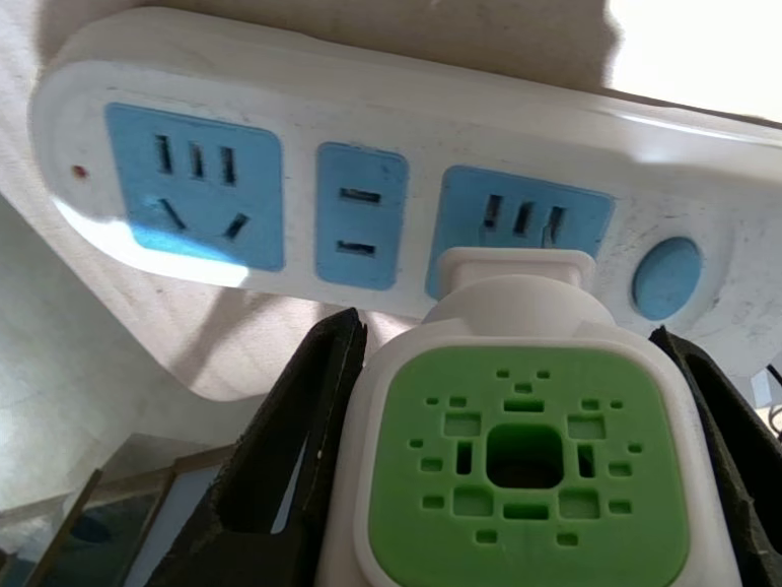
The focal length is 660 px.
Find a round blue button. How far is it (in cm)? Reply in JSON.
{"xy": [667, 277], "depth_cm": 15.1}
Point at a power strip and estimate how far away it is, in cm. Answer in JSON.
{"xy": [426, 92], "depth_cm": 13.7}
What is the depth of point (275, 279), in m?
0.162
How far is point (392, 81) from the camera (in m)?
0.137
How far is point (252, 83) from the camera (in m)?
0.133
